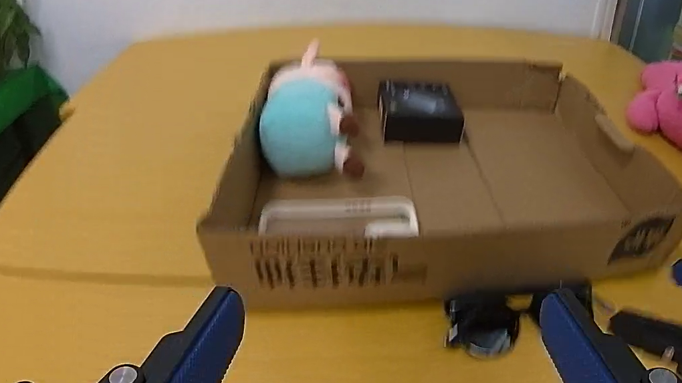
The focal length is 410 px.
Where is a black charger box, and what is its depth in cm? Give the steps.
Pixel: (414, 112)
Opposite edges: (380, 111), (461, 111)
Span in the image = 461 - 380 = 81 px
Physical span ~ 10.4 cm
Distance from the camera = focal length * physical span / span in the image = 410 * 10.4 / 81 = 52.6 cm
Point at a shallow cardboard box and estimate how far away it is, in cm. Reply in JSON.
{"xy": [544, 194], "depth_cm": 45.4}
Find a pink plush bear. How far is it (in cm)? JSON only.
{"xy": [678, 103], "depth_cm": 54.2}
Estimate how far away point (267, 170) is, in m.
0.456
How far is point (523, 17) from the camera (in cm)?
104.0
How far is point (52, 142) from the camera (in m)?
0.501
